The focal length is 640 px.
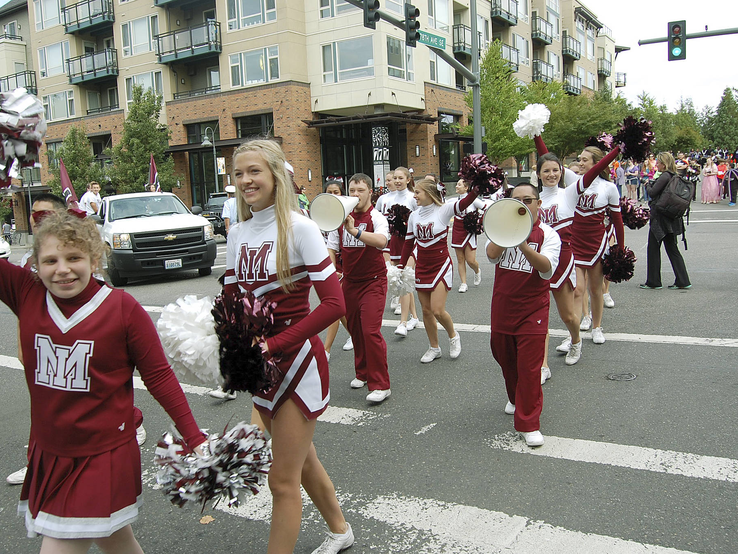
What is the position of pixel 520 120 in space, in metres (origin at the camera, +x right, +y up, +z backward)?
(1.56, 1.60, -6.54)

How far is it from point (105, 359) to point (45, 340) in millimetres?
223

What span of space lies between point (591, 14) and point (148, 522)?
7318cm

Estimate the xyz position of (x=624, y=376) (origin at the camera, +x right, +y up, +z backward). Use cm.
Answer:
(226, -88, -564)

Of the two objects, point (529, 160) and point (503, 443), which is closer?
point (503, 443)

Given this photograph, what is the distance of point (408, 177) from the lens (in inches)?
319

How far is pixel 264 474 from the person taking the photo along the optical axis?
231 centimetres

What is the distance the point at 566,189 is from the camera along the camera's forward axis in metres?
6.54

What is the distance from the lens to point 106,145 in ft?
135

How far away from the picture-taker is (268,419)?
2.76 metres

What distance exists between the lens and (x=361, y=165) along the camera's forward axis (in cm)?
3478

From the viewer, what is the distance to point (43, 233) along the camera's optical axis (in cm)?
226

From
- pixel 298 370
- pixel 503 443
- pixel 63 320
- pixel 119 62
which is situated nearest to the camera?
pixel 63 320

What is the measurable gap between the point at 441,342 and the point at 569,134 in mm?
37886

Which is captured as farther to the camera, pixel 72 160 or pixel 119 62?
pixel 119 62

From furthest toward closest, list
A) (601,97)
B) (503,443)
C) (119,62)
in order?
(601,97) > (119,62) > (503,443)

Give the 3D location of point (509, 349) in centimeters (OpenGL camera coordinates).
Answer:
(98, -50, -443)

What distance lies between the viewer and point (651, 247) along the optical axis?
31.6 feet

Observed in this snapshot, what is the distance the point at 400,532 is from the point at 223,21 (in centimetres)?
3499

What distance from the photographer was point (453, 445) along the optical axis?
4.33 metres

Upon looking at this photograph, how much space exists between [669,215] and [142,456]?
8090mm

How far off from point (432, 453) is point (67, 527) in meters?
2.56

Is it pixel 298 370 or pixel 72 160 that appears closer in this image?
pixel 298 370
